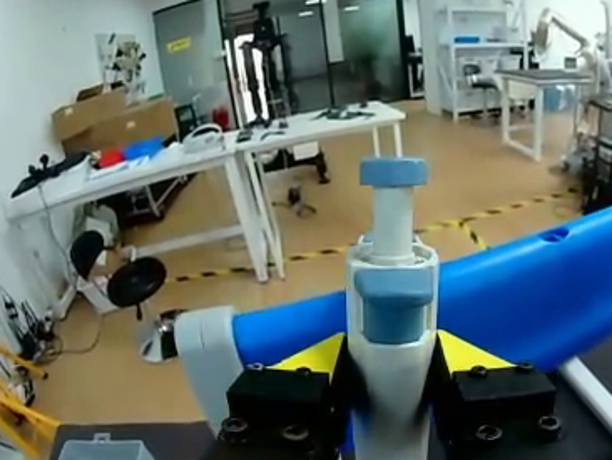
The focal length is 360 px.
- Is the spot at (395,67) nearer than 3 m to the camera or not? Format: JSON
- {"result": false}
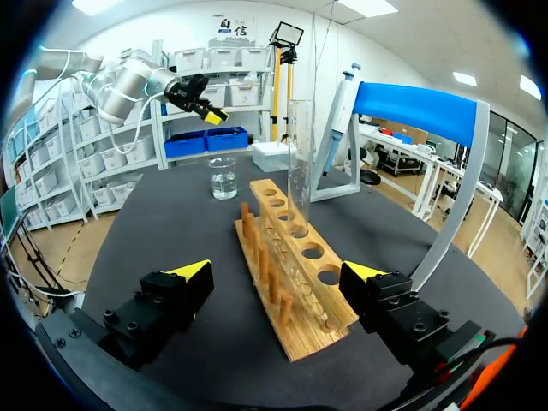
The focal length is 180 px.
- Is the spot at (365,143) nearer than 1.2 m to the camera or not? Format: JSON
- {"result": false}
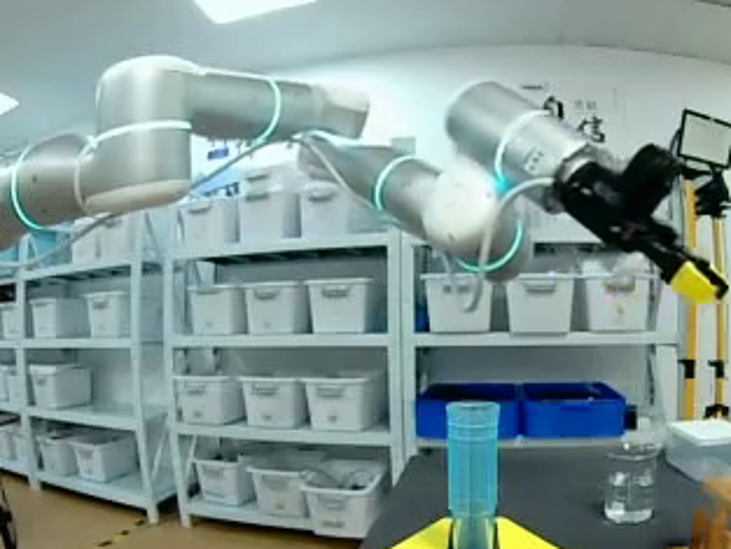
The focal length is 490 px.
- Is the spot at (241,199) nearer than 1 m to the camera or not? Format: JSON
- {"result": false}
